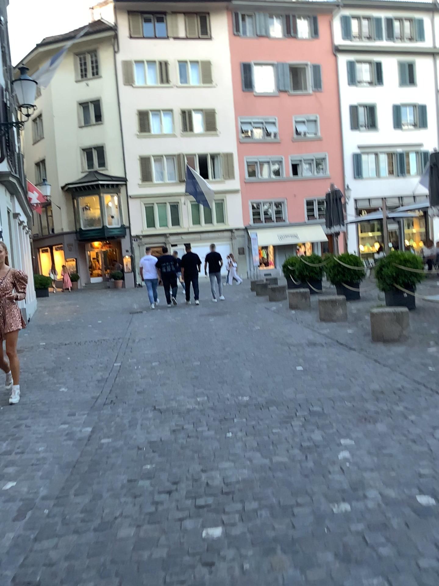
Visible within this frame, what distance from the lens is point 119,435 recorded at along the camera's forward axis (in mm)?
3717

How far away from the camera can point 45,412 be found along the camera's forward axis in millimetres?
4473

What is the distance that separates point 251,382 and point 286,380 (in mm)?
338

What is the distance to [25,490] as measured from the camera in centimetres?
294

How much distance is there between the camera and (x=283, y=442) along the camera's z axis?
326 cm

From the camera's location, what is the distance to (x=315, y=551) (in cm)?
206

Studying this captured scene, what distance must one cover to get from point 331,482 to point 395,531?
51cm

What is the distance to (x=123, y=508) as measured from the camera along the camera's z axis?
2.60 metres

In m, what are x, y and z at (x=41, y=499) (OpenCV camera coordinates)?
(-1.02, 1.22, 2.81)

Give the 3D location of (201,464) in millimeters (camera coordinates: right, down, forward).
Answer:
(-107, 1102, 3020)

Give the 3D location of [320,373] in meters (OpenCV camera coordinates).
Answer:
(1.03, 0.88, 4.96)

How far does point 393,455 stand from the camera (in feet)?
9.61

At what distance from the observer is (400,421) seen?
11.4 feet

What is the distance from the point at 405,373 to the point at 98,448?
9.71ft

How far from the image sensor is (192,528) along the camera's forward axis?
2330mm
